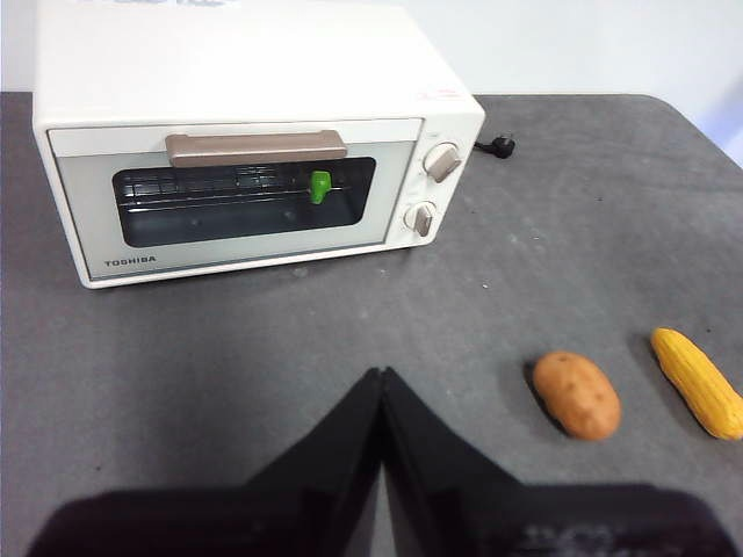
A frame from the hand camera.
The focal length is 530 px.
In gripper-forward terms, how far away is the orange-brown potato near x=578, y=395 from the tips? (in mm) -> 315
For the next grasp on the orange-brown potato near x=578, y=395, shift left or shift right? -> right
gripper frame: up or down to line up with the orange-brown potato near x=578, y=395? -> down
